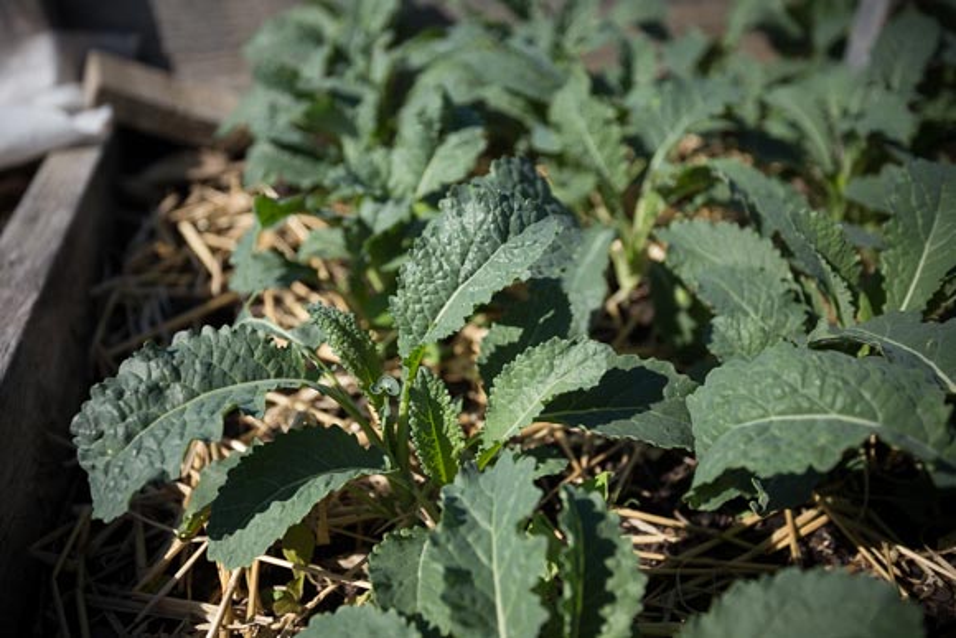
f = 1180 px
The real-world width of the green leaf at [810, 416] is close to 82 millimetres.
Side to side, the width of the leaf stem at [404, 409] is about 6 millimetres.
The z-distance from the camera to the green leaf at [810, 416] is 817 millimetres.
